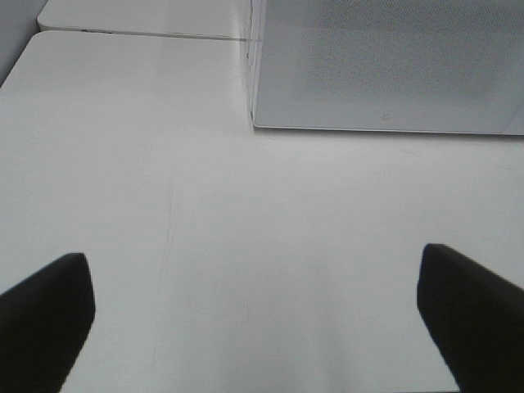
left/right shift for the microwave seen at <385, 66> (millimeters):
153 to the right
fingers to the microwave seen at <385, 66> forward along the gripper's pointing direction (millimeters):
391
